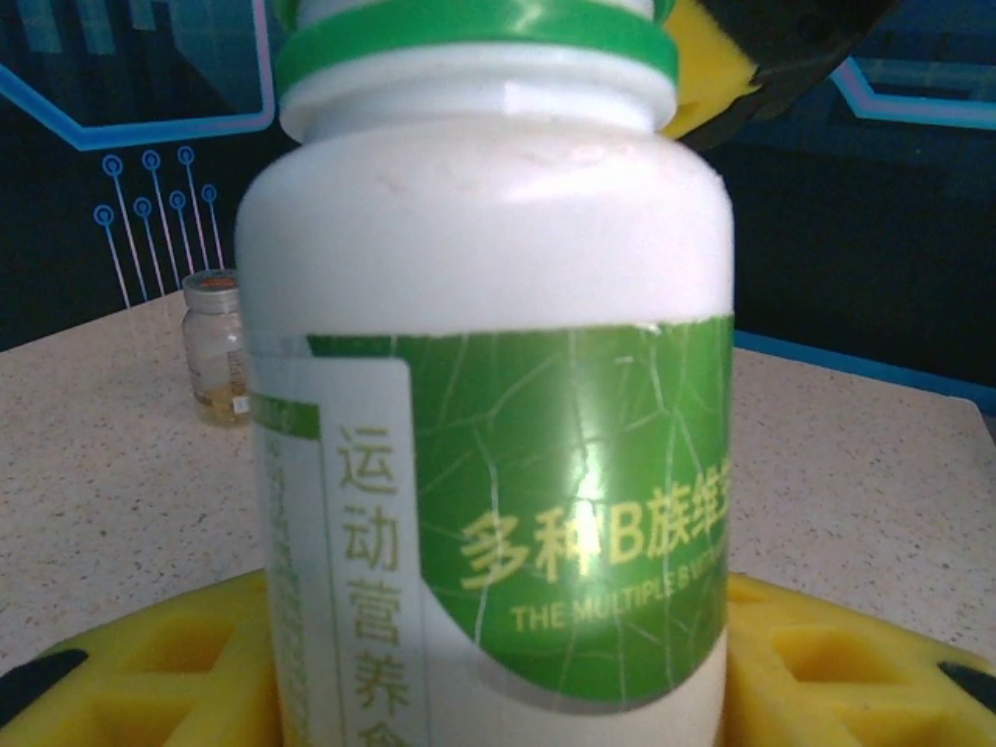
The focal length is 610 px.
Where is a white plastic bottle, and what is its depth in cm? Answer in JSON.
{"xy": [486, 265], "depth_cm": 4.5}
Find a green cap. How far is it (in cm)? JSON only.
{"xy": [389, 24], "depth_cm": 4.7}
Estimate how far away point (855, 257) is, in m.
0.538
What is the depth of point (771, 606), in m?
0.075
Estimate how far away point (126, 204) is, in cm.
53.4
